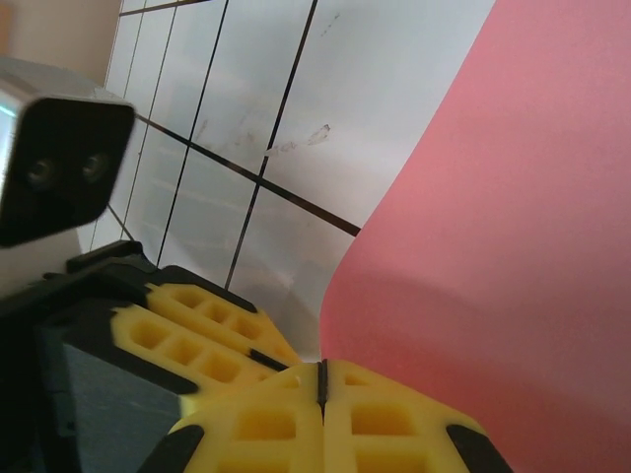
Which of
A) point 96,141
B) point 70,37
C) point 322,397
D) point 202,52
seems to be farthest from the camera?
point 70,37

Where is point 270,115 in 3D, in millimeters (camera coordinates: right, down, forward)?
(-23, -64, 200)

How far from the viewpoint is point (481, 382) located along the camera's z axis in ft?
0.345

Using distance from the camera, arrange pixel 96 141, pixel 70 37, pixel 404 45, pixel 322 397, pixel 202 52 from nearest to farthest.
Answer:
pixel 322 397 → pixel 96 141 → pixel 404 45 → pixel 202 52 → pixel 70 37

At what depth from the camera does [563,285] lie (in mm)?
95

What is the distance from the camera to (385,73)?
0.146 m

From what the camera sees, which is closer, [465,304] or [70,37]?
[465,304]

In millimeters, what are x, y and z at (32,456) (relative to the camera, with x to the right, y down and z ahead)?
(-85, 65, 116)

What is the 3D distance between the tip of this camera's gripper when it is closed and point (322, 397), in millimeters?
22

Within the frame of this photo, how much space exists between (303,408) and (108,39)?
0.582 m

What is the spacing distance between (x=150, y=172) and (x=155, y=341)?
24.3 centimetres

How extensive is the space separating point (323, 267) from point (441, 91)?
78 mm

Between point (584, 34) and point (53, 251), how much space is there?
16.7cm

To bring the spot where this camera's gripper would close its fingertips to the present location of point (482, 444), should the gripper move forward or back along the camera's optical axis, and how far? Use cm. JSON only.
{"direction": "back", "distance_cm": 3.6}

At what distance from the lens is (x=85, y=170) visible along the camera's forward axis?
0.103 m

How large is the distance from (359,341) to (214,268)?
117mm

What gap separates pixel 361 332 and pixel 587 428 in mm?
68

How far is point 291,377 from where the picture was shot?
8.1 cm

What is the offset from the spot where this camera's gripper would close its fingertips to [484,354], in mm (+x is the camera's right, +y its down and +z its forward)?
(44, -3, 13)

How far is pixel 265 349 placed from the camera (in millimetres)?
127

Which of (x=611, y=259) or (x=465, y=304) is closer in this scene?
(x=611, y=259)

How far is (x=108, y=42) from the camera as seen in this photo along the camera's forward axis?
500 mm

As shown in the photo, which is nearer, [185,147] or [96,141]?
[96,141]

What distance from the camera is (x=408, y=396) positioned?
7.2 centimetres

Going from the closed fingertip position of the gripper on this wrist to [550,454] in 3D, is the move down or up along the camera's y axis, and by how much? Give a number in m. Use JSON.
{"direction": "down", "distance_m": 0.017}

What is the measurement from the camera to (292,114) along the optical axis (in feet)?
0.611

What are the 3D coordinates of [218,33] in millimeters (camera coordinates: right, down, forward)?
(-64, -138, 256)
